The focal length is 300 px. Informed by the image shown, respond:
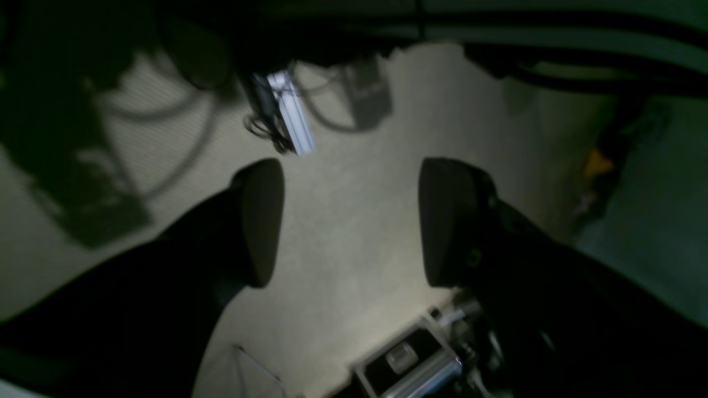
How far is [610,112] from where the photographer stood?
2.744 feet

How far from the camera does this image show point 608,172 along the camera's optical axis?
2.807 feet

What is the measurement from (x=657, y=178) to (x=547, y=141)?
35.2 centimetres

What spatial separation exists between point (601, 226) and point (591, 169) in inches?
8.58

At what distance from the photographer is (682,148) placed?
0.768m

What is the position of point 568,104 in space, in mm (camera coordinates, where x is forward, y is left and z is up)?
(746, -524, 245)

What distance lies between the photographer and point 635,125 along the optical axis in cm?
81.0

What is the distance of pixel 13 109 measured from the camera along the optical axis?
35.5 cm

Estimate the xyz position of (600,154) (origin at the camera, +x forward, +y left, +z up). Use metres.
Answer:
(0.838, -0.679, 0.134)

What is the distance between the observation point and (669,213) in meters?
0.821

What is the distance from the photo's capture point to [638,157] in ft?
2.744

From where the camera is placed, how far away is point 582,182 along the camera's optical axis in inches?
36.74

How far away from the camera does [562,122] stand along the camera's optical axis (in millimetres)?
768

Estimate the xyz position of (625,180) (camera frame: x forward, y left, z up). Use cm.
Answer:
(87.3, -78.1, 6.3)
